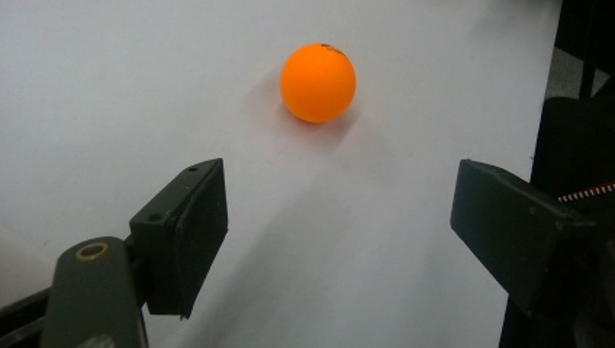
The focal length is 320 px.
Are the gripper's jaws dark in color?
Yes, both jaws look black or very dark.
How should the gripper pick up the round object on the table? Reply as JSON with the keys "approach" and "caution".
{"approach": "Center the open jaws on either side of it, then close them slowly and evenly.", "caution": "It could roll away if nudged, so avoid bumping it and squeeze only lightly."}
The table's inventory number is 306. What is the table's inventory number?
306
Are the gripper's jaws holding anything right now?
No, the jaws are open with nothing between them.
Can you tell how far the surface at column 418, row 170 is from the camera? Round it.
18 cm
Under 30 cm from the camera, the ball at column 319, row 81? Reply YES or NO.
YES
